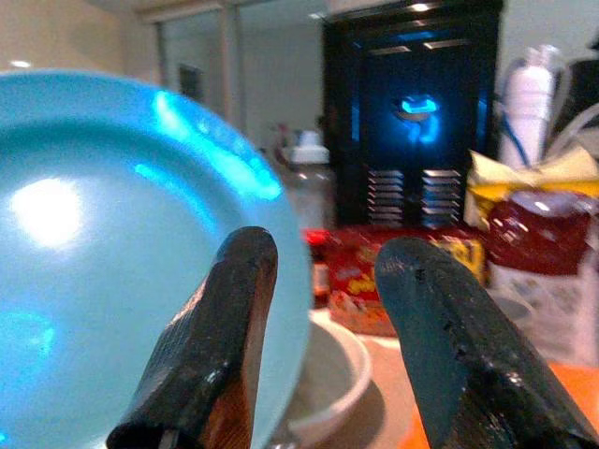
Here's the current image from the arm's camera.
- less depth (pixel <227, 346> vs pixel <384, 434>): Pixel <227, 346>
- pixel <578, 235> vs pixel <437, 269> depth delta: 11 inches
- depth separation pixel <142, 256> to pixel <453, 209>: 16 inches
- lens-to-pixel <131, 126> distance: 8 inches
